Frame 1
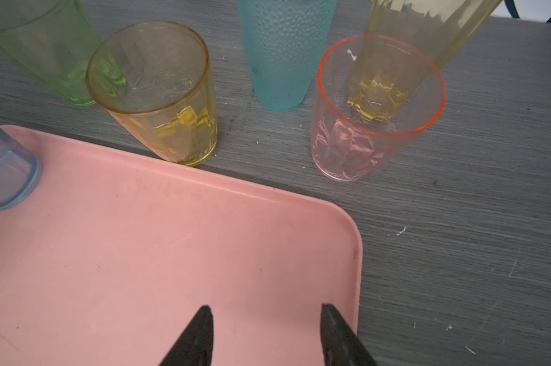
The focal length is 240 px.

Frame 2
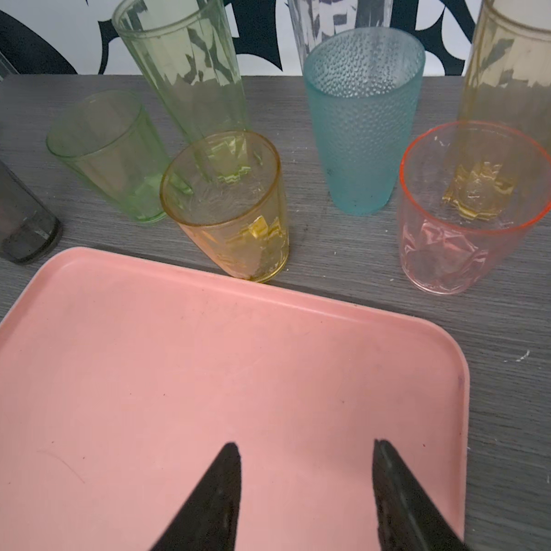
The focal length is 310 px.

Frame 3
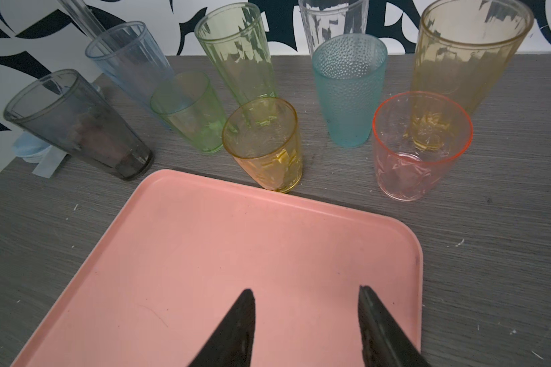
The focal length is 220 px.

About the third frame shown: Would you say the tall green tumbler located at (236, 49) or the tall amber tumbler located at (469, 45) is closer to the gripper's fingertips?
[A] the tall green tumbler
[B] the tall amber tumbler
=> [B]
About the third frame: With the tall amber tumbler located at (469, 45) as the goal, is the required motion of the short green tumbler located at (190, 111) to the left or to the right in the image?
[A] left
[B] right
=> [B]
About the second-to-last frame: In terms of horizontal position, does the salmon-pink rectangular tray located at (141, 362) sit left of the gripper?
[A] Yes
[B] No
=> [A]
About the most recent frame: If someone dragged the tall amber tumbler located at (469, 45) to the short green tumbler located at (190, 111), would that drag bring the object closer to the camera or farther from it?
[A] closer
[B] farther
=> [B]
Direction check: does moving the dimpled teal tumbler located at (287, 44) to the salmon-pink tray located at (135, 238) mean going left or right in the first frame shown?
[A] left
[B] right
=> [A]
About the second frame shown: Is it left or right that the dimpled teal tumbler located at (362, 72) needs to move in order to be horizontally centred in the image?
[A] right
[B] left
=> [B]
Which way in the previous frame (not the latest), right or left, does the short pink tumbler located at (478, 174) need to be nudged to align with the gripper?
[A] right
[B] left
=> [B]
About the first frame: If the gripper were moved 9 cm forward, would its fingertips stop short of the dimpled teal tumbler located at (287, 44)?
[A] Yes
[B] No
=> [A]
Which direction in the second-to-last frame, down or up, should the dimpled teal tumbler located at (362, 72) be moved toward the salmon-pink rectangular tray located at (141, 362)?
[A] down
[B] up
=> [A]
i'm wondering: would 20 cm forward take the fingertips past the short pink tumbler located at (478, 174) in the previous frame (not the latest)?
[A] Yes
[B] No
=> [A]
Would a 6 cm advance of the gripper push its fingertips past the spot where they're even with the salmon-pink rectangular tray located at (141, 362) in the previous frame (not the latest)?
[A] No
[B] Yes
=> [A]
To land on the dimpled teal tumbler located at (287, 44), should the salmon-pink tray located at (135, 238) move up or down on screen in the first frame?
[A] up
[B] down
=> [A]
